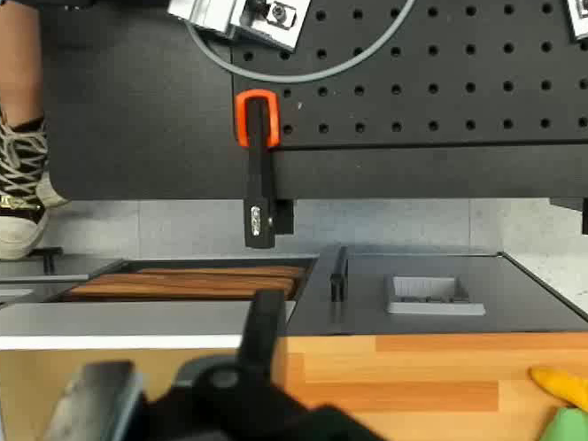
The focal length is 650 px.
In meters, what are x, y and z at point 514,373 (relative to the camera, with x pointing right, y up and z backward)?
(0.204, -0.142, -0.582)

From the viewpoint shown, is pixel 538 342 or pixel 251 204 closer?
pixel 251 204

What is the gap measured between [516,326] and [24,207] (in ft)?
2.569

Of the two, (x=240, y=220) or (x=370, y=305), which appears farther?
(x=240, y=220)

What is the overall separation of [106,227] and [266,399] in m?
1.159

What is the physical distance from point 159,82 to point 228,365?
386 millimetres

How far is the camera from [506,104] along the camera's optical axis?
0.445 metres

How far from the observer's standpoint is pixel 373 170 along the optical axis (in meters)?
0.470

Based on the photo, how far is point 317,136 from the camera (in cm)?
46.6

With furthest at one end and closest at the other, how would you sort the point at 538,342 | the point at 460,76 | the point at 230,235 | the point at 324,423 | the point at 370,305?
the point at 230,235, the point at 370,305, the point at 538,342, the point at 460,76, the point at 324,423

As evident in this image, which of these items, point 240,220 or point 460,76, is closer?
point 460,76

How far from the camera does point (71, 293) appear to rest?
0.875m

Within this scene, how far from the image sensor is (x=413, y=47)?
0.448 metres

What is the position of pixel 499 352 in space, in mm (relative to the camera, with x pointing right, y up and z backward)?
(189, -123, -583)

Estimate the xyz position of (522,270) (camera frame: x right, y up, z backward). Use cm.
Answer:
(33.9, -7.4, -93.7)

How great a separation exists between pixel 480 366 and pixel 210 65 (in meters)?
0.356

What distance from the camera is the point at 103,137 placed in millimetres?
482

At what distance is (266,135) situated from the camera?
1.523ft

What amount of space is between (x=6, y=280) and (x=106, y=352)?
1.078 ft

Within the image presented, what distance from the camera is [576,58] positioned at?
43.6 cm

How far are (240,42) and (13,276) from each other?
0.721m

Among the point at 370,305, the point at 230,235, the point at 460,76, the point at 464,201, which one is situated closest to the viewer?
the point at 460,76

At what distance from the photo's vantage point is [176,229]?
1197 millimetres
